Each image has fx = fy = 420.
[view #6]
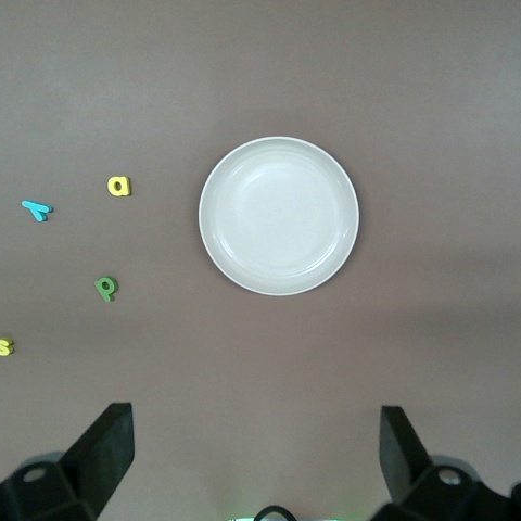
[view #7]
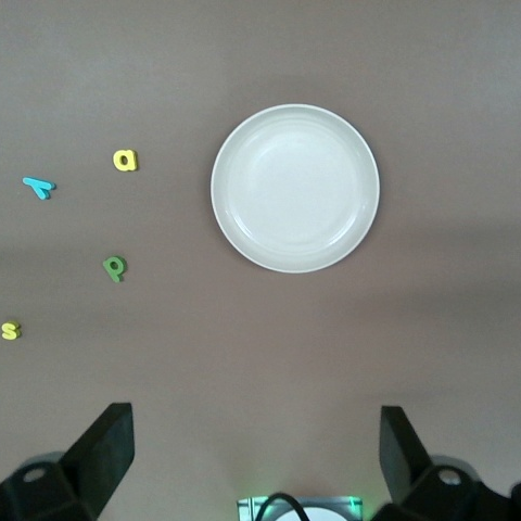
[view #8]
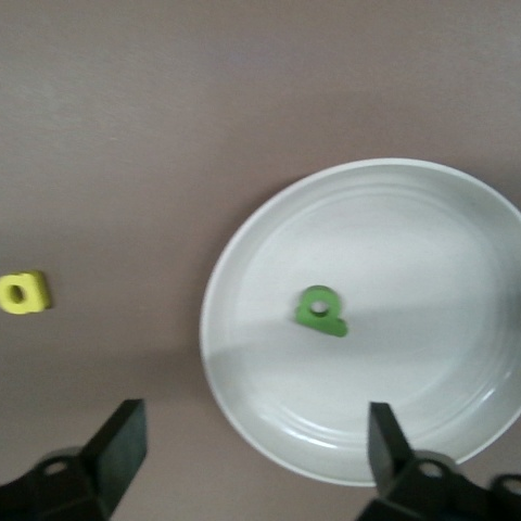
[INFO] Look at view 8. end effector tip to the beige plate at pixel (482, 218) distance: 6.1 inches.
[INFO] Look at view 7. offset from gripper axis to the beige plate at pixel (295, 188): 0.9 inches right, 4.3 inches up.
